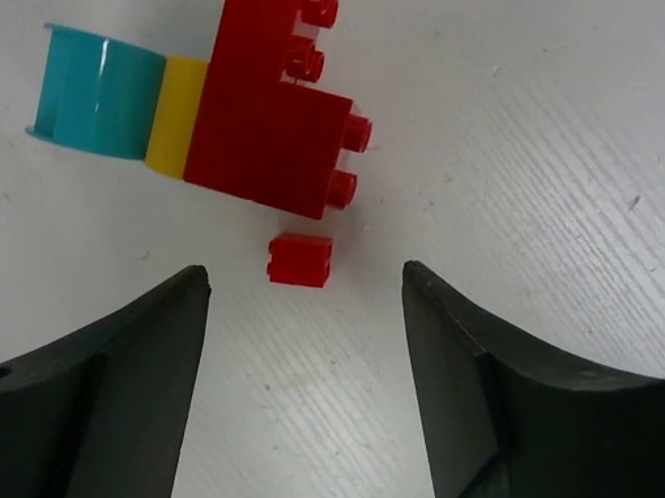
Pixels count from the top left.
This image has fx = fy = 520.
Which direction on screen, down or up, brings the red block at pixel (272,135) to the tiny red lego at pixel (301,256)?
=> Down.
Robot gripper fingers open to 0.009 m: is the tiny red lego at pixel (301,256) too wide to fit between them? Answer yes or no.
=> Yes.
